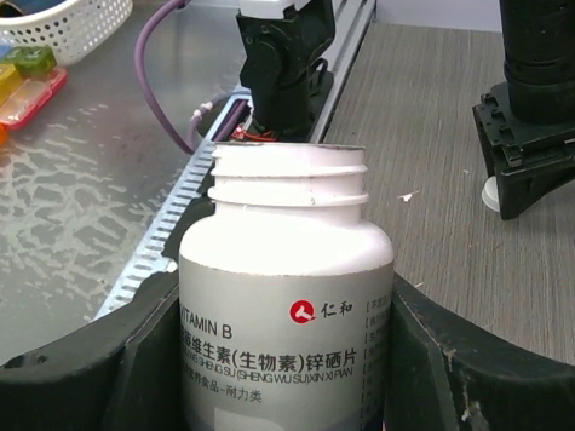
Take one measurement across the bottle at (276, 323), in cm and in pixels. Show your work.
Physical span ≈ 4.4 cm
Edges: (182, 323), (386, 323)
Apparent span = 386 − 182 = 204 px
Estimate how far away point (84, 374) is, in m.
0.067
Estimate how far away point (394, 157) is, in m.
0.492
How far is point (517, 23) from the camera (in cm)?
30.0
